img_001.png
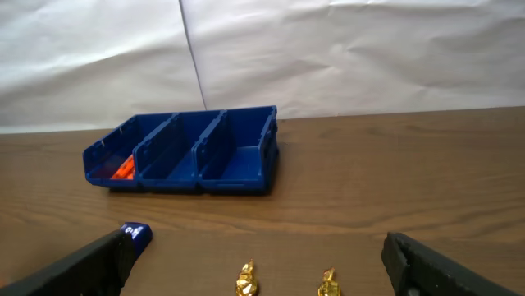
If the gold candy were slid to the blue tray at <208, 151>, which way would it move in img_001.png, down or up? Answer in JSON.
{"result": "up"}

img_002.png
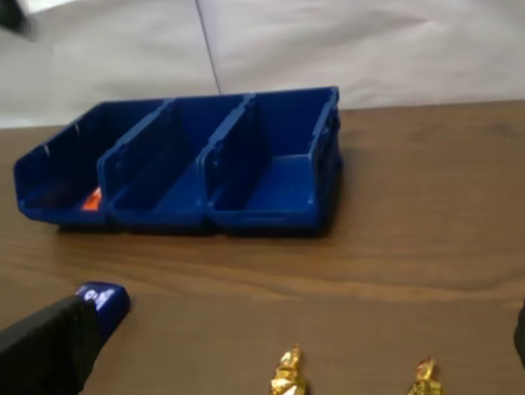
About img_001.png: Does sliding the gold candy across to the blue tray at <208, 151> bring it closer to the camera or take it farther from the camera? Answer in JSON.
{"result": "farther"}

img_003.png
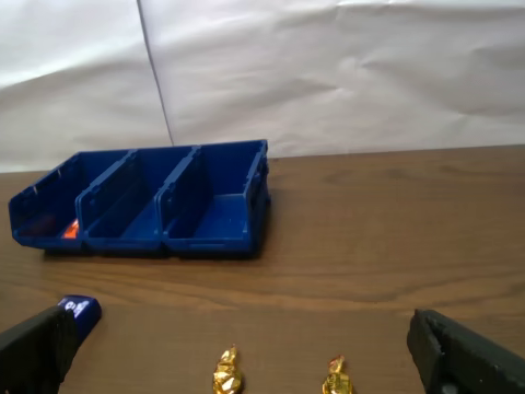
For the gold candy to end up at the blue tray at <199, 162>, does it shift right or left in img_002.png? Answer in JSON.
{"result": "left"}

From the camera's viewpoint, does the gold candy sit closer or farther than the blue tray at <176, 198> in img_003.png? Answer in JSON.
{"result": "closer"}

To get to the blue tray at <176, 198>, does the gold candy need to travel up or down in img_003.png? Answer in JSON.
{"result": "up"}

